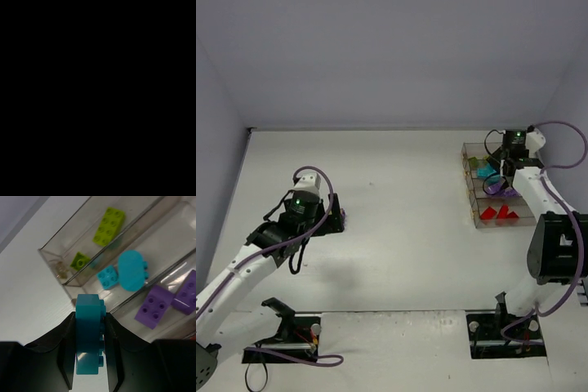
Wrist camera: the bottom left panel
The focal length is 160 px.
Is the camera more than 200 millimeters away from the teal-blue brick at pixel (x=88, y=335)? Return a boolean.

false

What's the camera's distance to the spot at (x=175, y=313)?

The depth is 257 millimeters.

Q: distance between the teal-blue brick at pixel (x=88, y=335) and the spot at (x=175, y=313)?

Roughly 185 millimeters.

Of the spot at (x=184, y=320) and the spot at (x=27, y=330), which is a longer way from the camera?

That would be the spot at (x=27, y=330).

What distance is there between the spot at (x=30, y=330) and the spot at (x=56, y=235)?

About 219 millimeters.

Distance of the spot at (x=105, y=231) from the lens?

It's roughly 273 millimeters from the lens.

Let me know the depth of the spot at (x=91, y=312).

About 121 millimeters from the camera.

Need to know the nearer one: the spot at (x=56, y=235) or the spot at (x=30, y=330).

The spot at (x=56, y=235) is closest.

